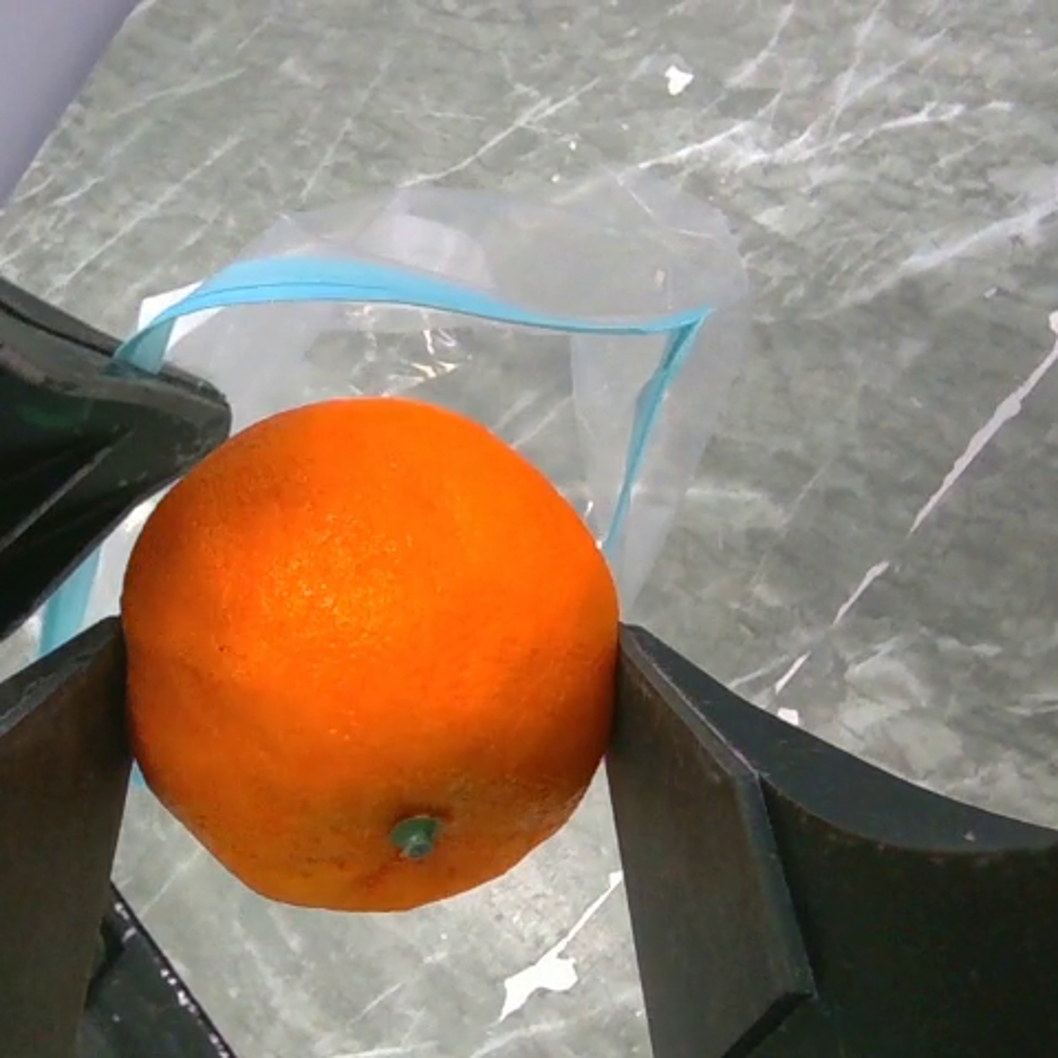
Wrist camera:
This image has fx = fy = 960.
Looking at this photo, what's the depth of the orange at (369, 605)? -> About 11.4 cm.
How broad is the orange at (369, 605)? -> About 6.5 cm.
